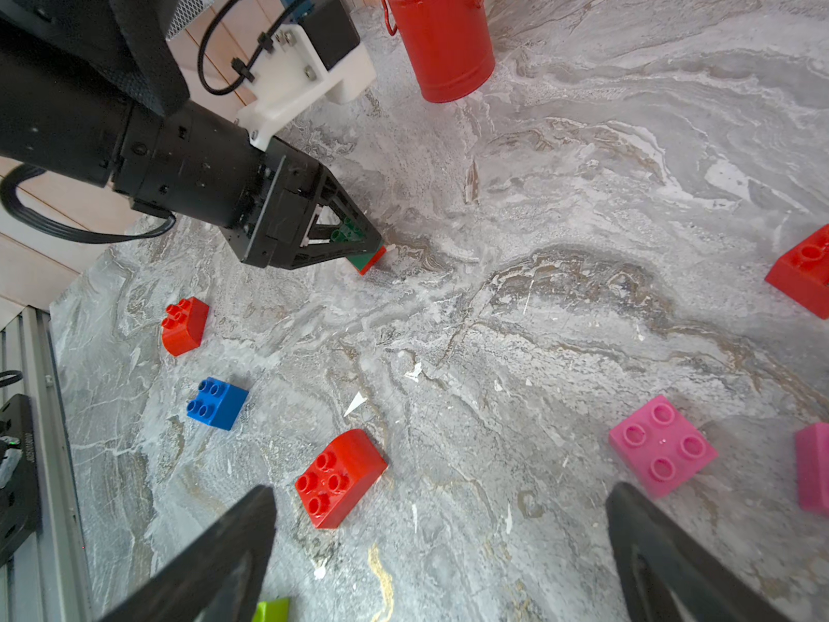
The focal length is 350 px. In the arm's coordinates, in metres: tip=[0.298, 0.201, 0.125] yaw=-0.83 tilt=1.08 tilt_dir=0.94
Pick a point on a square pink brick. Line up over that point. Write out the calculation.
Square pink brick: at (658, 443)
Spot straight below the gripper: (519, 528)
Error right in the picture ≈ 0.072 m
Error up in the picture ≈ 0.032 m
Picture right, in the arm's axes = (cos(yaw), sin(yaw)) = (cos(-0.83), sin(-0.83)) = (0.675, -0.738)
Picture up, in the arm's axes = (-sin(yaw), cos(yaw)) = (0.738, 0.675)
Move = error right * picture right + error up * picture up = 0.072 * (0.675, -0.738) + 0.032 * (0.738, 0.675) = (0.072, -0.032) m
Target = tip + move = (0.298, 0.201) + (0.072, -0.032) = (0.370, 0.169) m
Length of the move = sqrt(0.072^2 + (-0.032)^2) = 0.079 m
Lined up before the move (within 0.02 m)? 0.079 >= 0.02, so no
